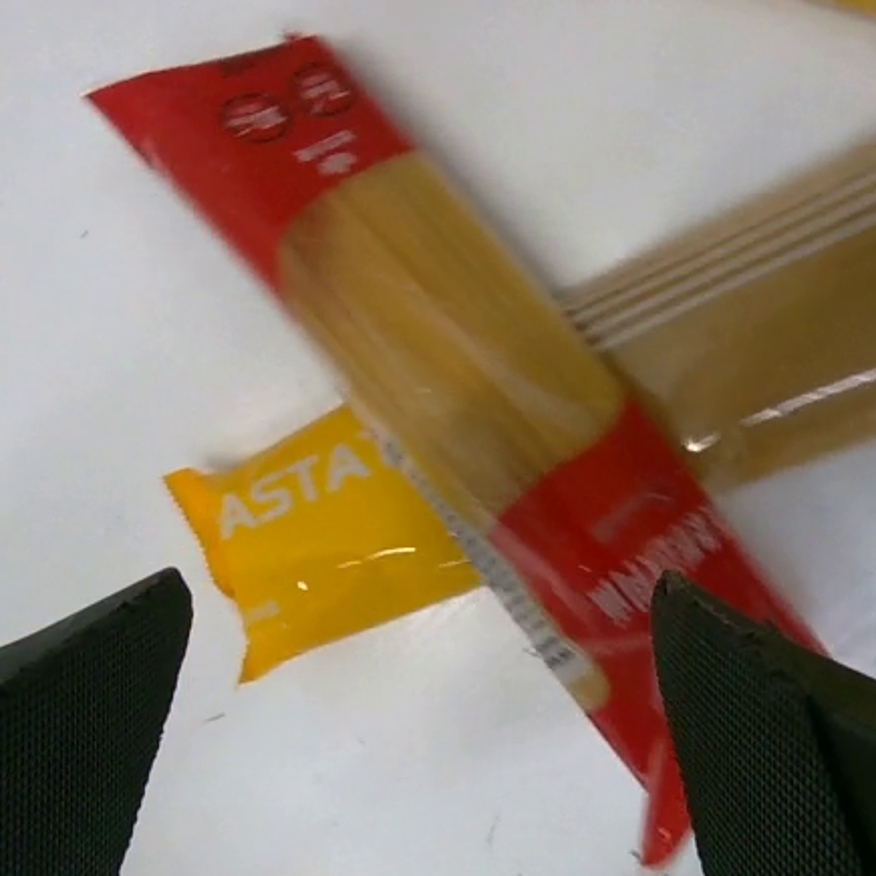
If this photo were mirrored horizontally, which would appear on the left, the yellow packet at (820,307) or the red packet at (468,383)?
the yellow packet
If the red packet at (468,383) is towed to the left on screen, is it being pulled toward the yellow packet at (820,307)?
no
